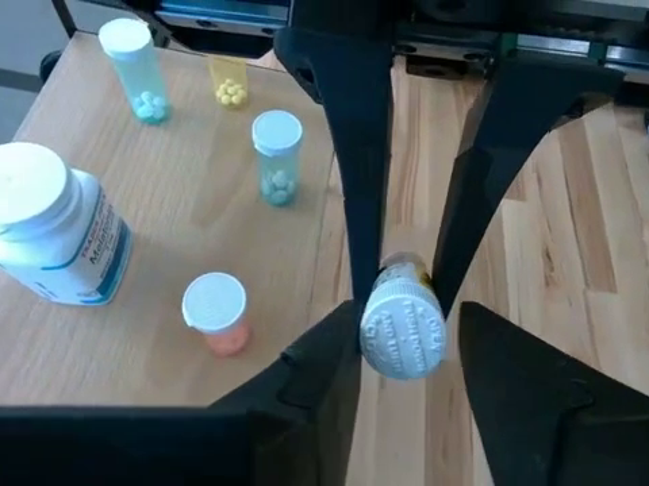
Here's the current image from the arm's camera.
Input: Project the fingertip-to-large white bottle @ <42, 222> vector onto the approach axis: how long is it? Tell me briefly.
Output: 7.1 centimeters forward.
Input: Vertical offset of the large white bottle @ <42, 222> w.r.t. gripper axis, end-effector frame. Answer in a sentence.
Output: Move 0.5 centimeters up.
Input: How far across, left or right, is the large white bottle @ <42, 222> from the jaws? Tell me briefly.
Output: Best guess: 14.6 centimeters left.
